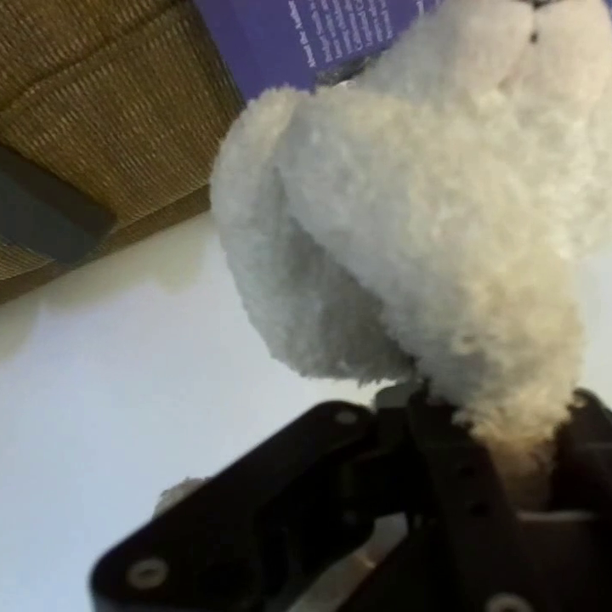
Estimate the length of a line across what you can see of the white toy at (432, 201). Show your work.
Physical span ≈ 7.4 cm
Edge pixels: (229, 134), (588, 253)
Apparent span = √((588 - 229)² + (253 - 134)²) = 378 px
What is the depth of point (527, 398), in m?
0.116
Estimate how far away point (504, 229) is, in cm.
10.7
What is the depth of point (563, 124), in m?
0.111
